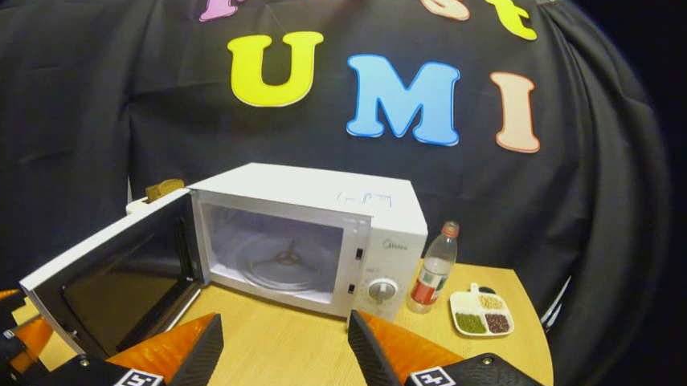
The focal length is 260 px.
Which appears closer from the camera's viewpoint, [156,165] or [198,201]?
[198,201]

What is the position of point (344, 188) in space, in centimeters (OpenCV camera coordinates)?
(0.2, -0.9, 50.5)

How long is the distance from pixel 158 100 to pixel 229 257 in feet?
2.53

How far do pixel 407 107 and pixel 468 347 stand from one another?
71.6cm

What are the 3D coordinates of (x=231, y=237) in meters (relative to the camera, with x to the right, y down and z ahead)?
(-0.222, 0.101, 0.473)

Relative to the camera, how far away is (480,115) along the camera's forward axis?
27.78 inches

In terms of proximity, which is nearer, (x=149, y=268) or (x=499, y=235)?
(x=149, y=268)

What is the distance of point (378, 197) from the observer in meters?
0.48

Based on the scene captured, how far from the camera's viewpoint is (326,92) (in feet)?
2.47

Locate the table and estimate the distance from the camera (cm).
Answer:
(284,357), 32.0 cm

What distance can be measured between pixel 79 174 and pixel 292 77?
3.148 ft

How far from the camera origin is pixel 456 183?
753 millimetres

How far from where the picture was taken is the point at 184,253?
0.39m

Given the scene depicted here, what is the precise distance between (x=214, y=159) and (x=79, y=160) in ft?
2.02

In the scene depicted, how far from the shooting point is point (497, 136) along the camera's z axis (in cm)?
70.4

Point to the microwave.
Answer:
(323, 237)

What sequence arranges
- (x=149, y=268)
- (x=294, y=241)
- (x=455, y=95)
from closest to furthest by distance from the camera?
(x=149, y=268)
(x=294, y=241)
(x=455, y=95)

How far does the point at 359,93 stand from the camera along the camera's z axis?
0.74m

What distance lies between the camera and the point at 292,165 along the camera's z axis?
81.4cm
